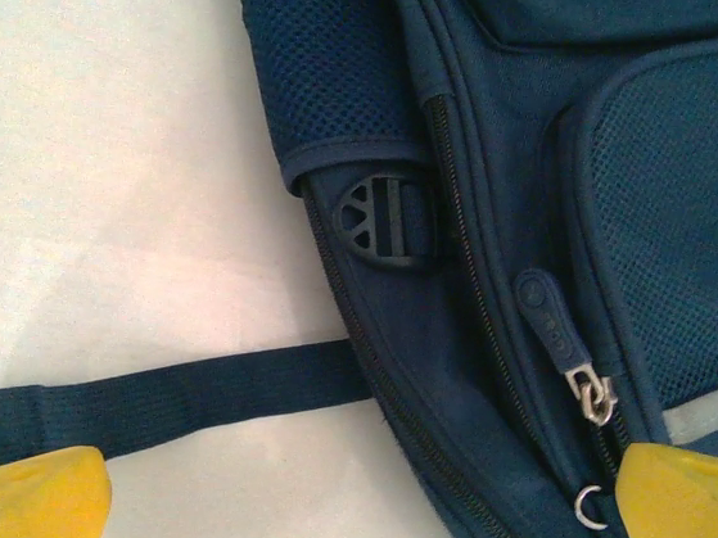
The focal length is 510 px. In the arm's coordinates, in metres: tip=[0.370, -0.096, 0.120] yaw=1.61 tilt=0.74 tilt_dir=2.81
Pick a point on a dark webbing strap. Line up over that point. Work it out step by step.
Dark webbing strap: pixel (188, 402)
Going straight down, the gripper lands at: (277, 437)
Offset right in the picture ≈ -0.033 m
Offset up in the picture ≈ 0.012 m
Picture right, in the arm's axes = (cos(yaw), sin(yaw)) = (cos(1.61), sin(1.61)) = (-0.039, 0.999)
Picture up, in the arm's axes = (-sin(yaw), cos(yaw)) = (-0.999, -0.039)
Move = offset right × picture right + offset up × picture up = -0.033 × (-0.039, 0.999) + 0.012 × (-0.999, -0.039) = (-0.011, -0.033) m
New position = tip + move = (0.370, -0.096) + (-0.011, -0.033) = (0.359, -0.129) m
Length of the move = √((-0.011)² + (-0.033)²) = 0.035 m
Lined up to begin with (within 0.02 m)? 0.035 ≥ 0.02, so no
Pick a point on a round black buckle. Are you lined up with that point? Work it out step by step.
Round black buckle: pixel (385, 222)
Going straight down, the gripper lands at: (277, 437)
Offset right in the picture ≈ 0.025 m
Offset up in the picture ≈ 0.068 m
Picture right, in the arm's axes = (cos(yaw), sin(yaw)) = (cos(1.61), sin(1.61)) = (-0.039, 0.999)
Picture up, in the arm's axes = (-sin(yaw), cos(yaw)) = (-0.999, -0.039)
Move = offset right × picture right + offset up × picture up = 0.025 × (-0.039, 0.999) + 0.068 × (-0.999, -0.039) = (-0.069, 0.022) m
New position = tip + move = (0.370, -0.096) + (-0.069, 0.022) = (0.301, -0.074) m
Length of the move = √((-0.069)² + 0.022²) = 0.072 m
Lined up (within 0.02 m)? 0.072 ≥ 0.02, so no
